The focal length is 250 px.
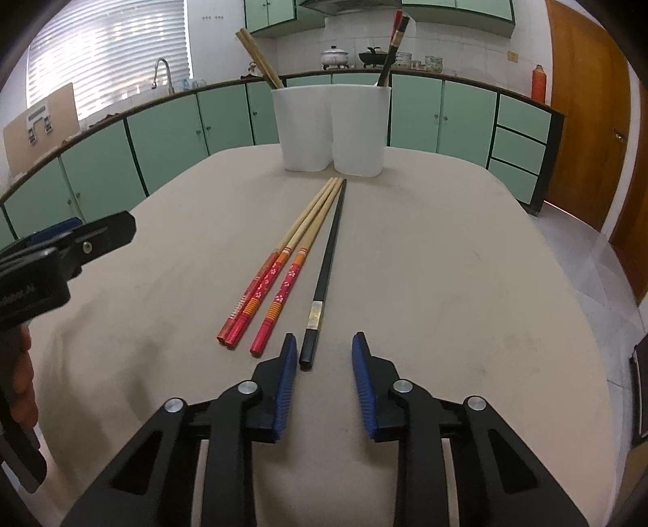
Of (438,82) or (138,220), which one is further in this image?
(438,82)

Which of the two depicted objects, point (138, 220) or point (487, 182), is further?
point (487, 182)

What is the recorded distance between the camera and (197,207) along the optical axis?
27.0 centimetres

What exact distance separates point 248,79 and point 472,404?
2.109m

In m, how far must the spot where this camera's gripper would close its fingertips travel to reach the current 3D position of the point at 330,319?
0.018

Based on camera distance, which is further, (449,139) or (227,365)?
(449,139)

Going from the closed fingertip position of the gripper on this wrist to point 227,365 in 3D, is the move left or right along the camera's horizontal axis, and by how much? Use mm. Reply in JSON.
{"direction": "left", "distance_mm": 53}

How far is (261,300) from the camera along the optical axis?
0.503 ft

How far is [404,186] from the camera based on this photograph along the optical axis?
27.9 centimetres

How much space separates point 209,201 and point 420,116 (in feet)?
5.433

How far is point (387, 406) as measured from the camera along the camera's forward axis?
72 mm

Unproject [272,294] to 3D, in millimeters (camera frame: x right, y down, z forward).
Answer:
(-34, 12, 159)

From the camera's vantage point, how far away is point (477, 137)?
1.201 meters

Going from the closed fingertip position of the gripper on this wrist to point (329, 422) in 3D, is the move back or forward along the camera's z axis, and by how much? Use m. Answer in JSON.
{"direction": "back", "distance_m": 0.030}

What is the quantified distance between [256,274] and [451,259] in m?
0.150

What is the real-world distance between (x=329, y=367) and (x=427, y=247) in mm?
126

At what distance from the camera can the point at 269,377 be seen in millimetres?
86

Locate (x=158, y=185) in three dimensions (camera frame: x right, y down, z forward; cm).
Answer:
(-102.4, -56.1, 121.3)

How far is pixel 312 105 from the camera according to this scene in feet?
0.834

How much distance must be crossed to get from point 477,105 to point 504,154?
0.363 meters

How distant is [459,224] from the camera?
21.3 cm

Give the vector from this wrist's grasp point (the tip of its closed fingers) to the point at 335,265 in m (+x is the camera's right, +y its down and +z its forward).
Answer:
(0.007, -0.044, 0.048)

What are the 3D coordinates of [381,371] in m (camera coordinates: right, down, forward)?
(0.023, 0.037, 0.090)

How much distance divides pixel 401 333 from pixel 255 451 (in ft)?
0.323

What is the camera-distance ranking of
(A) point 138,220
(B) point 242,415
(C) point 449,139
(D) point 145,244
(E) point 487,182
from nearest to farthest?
(B) point 242,415, (D) point 145,244, (A) point 138,220, (E) point 487,182, (C) point 449,139

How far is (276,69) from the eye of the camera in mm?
2054

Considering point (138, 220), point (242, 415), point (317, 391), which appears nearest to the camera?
point (242, 415)
